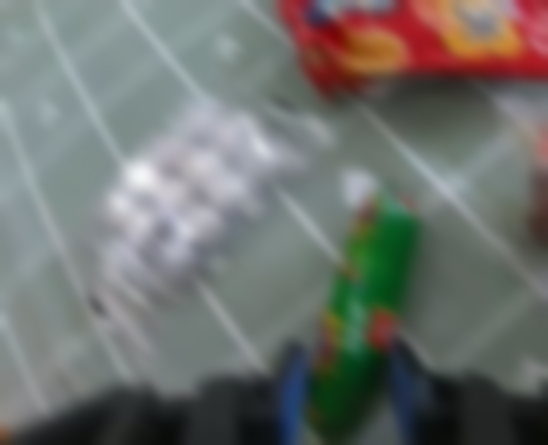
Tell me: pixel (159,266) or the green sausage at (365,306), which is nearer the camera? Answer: The green sausage at (365,306)
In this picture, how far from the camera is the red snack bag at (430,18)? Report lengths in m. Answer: 0.180 m
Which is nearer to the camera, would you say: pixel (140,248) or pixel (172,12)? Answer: Pixel (140,248)
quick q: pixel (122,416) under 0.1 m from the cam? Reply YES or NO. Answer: YES
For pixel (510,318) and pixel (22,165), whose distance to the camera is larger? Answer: Pixel (22,165)
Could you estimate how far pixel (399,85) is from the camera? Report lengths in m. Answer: 0.200 m
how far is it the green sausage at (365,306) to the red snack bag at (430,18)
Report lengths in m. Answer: 0.117 m
